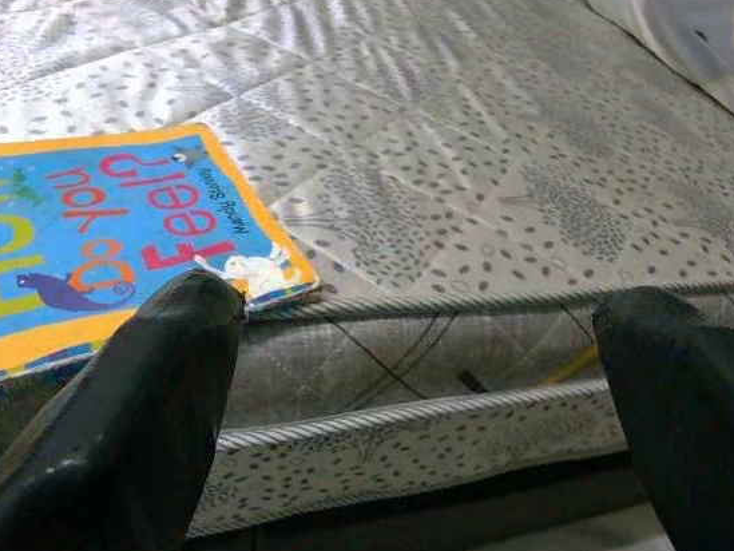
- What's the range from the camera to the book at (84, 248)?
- 278 mm
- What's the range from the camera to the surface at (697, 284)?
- 379 mm
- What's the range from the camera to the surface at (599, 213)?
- 417 mm
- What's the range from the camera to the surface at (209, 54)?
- 465 mm
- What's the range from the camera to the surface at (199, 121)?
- 393 mm
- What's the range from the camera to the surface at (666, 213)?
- 440 mm
